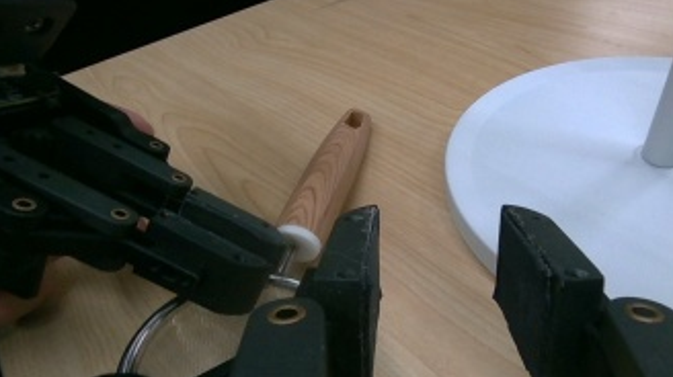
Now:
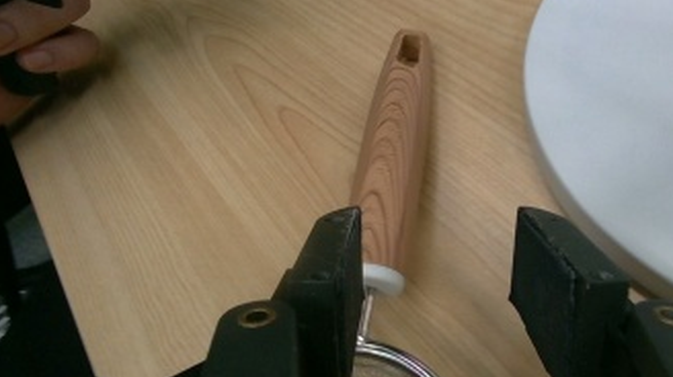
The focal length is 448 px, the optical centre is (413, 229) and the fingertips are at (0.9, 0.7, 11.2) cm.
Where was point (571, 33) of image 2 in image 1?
[478, 136]
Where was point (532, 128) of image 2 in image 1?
[449, 191]
